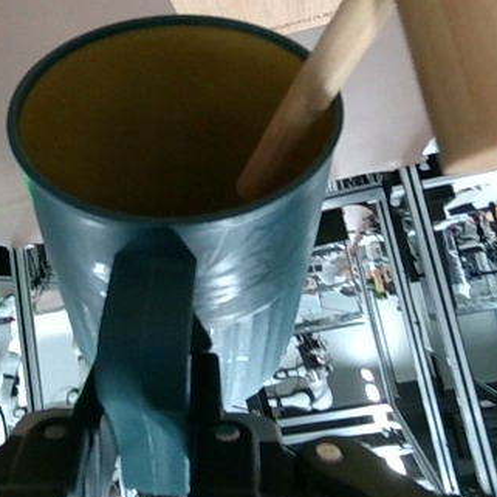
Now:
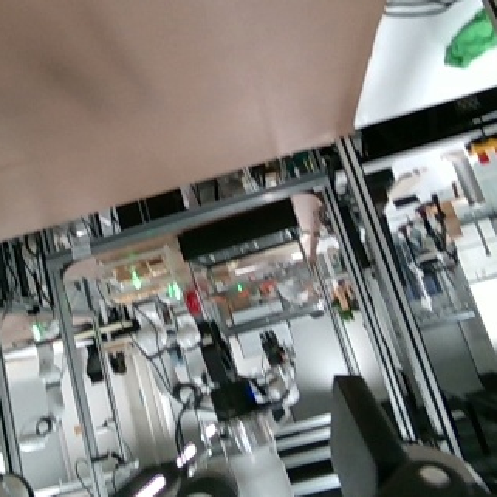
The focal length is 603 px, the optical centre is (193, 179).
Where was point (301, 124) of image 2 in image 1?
[366, 155]
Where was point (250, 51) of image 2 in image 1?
hidden
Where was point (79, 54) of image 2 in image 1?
hidden
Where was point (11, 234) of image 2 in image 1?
hidden
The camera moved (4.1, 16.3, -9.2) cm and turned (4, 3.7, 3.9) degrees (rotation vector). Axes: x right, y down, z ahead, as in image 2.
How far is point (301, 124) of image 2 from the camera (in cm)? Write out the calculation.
Same point in image 1: (366, 155)
Lens distortion: small
Without the rotation = (366, 155) rotated by (-4, -3.7, -3.9) degrees = (324, 187)
Shift in y = 187 - 124 = 63 px
Pixels from centre = 187 - 179 = 8 px
Depth = (focal length · move down - pixels from centre · move ahead) / shift = (603 · 16.3 - 8 · (-9.2)) / 63 = (9828.9 - (-73.6)) / 63 = 9902.5 / 63 = 157.2 cm
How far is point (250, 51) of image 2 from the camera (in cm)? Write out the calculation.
Same point in image 1: hidden, so can't triangulate
Depth by eye ≈ 110.4 cm
